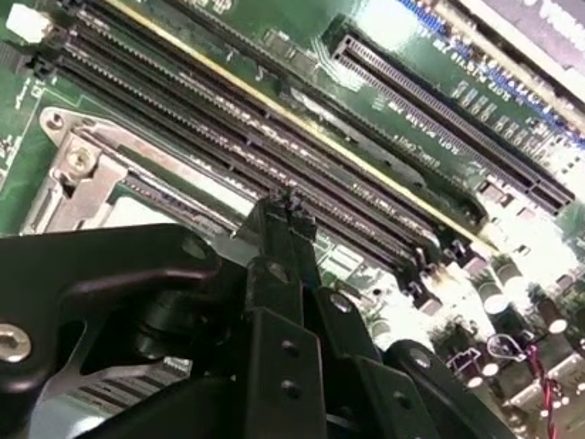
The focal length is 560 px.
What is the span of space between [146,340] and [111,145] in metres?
0.089

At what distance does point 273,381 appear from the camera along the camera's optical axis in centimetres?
8.1

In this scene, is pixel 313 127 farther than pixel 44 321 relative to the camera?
Yes

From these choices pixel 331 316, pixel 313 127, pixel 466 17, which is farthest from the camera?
pixel 313 127

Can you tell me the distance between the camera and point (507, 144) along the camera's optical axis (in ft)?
0.588

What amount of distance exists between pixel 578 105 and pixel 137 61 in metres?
0.113

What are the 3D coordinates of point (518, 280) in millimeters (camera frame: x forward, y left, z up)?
(200, -77, -21)

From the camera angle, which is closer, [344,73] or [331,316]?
[331,316]

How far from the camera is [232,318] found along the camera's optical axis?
11.1 cm

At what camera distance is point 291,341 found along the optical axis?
0.094 meters

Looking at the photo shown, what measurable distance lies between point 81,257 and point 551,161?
15.3 centimetres

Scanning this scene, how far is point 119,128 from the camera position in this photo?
0.565 ft

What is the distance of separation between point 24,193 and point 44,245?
0.109 meters

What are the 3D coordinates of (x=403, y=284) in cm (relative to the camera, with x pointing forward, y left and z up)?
(19.3, -3.7, -2.2)

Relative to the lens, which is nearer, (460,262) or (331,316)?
(331,316)

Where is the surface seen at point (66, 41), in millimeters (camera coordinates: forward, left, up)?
(154, 63, 49)

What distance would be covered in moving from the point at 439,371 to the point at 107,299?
0.230 feet

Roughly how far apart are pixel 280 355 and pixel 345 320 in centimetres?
3.4

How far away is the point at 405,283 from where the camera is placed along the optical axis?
7.62 inches

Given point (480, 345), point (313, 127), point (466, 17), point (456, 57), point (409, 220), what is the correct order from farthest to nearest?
point (480, 345) > point (409, 220) > point (456, 57) > point (313, 127) > point (466, 17)

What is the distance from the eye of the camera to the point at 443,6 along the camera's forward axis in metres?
0.094

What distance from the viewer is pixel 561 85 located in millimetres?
103

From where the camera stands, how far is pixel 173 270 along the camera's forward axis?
0.101m
